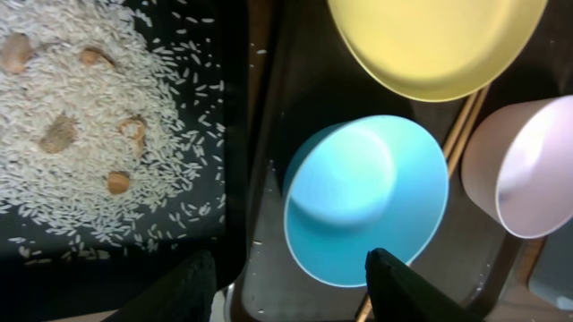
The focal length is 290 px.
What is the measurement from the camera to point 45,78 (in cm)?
15.4

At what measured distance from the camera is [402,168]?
227 millimetres

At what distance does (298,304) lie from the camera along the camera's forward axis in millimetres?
253

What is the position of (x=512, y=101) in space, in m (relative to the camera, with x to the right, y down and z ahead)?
(0.203, -0.055, 0.262)

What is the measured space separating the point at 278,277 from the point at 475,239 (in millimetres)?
209

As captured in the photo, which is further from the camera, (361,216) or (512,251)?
(512,251)

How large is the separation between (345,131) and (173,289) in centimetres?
17.4

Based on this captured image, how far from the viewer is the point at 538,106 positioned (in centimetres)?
21.3

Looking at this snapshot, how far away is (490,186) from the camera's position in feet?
0.735

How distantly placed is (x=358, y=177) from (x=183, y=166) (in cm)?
13.2

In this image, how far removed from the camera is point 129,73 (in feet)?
0.547

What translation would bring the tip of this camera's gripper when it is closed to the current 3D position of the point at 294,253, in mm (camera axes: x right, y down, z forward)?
(4, 24, 87)

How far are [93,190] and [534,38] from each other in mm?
364

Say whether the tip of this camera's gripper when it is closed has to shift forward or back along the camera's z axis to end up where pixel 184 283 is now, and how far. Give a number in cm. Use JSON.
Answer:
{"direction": "back", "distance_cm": 2.5}

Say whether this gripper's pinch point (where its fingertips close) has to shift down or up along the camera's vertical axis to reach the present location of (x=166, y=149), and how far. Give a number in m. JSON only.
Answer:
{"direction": "up", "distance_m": 0.041}

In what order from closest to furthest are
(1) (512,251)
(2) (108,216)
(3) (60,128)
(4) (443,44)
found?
(3) (60,128) < (2) (108,216) < (4) (443,44) < (1) (512,251)

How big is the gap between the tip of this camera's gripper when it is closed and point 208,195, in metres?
0.122

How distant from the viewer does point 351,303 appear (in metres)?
0.270

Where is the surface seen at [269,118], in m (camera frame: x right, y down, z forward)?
(-0.013, -0.030, 0.201)

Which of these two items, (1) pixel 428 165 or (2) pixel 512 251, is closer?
(1) pixel 428 165

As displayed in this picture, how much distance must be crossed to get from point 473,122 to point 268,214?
0.194 meters

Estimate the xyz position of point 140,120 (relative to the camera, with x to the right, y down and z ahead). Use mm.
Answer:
(-90, -25, 174)

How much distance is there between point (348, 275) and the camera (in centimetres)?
20.9

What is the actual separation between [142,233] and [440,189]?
20.9 centimetres

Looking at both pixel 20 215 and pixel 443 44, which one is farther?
pixel 443 44

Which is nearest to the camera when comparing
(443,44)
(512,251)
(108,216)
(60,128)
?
(60,128)

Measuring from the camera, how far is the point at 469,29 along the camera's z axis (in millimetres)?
226
